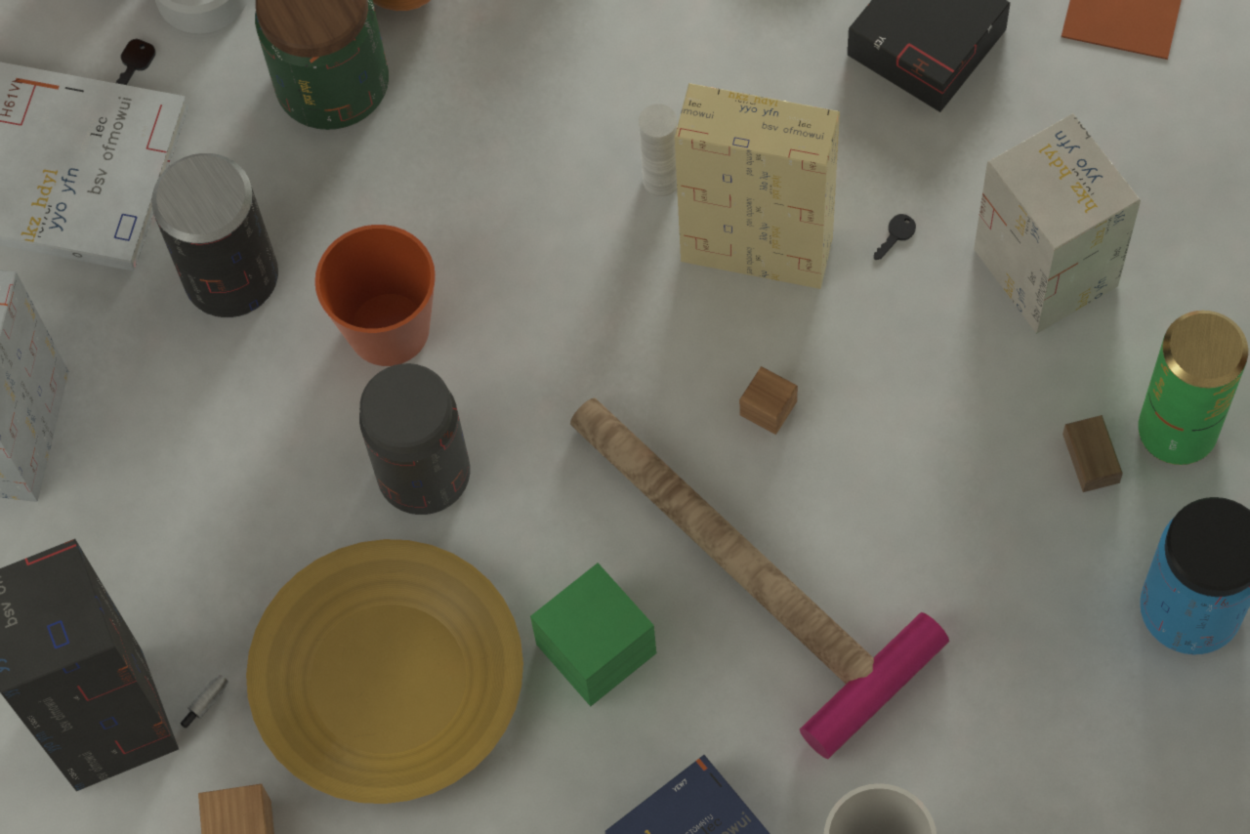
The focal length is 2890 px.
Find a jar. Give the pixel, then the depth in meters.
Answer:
[414,438], 1.813 meters

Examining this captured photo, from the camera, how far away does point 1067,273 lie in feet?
6.195

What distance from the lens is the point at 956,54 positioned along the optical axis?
199.8 cm

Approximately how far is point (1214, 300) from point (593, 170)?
0.435 m

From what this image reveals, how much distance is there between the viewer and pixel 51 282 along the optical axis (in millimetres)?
1999

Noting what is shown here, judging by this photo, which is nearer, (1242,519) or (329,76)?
(1242,519)

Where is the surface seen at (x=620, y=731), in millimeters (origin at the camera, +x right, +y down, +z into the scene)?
(-3, 202, 1854)

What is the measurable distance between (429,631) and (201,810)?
0.190m

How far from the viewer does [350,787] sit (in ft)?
5.993

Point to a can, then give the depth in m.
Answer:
(1192, 387), 1.795 m

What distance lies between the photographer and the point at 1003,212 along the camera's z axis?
188.7cm

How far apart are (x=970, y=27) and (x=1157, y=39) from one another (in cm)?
13.9

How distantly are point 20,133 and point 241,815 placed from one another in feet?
1.760

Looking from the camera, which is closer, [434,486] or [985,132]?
[434,486]

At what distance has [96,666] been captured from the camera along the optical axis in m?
1.688

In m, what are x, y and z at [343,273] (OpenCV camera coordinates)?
(-0.189, -0.096, 1.939)

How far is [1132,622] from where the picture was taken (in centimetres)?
187.0

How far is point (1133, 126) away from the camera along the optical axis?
2014 millimetres
